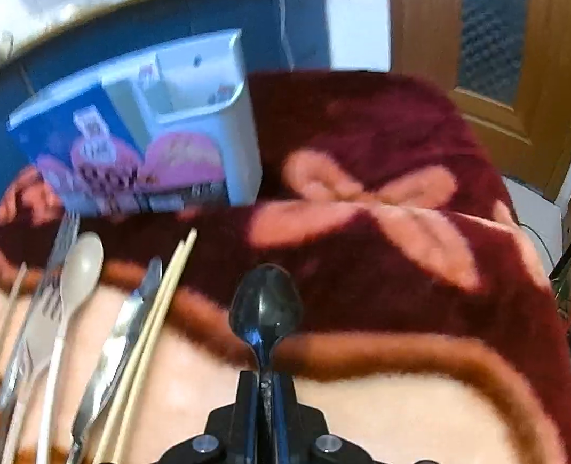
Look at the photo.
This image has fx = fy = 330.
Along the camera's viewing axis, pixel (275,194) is 10.4 inches out.
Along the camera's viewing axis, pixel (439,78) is 45.7 inches out.
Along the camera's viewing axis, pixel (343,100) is 13.7 inches out.
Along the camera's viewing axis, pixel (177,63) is 8.4 inches out.
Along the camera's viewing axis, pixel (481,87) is 42.4 inches out.
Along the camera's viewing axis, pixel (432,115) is 12.1 inches out.
